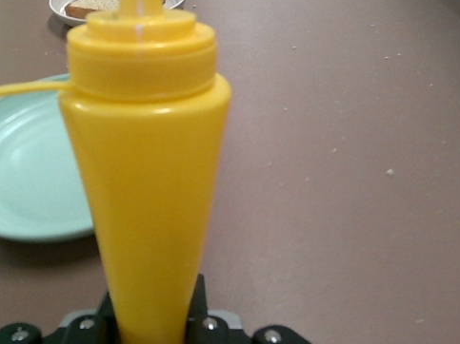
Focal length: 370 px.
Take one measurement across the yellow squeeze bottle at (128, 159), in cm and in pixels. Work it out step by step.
Real span ≈ 3.6 cm
Edges: (75, 152), (215, 173)
Apparent span = sqrt((215 - 75)^2 + (173 - 152)^2) = 142 px
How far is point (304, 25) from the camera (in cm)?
50.2
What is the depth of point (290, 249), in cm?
25.1
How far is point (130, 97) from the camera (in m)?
0.082
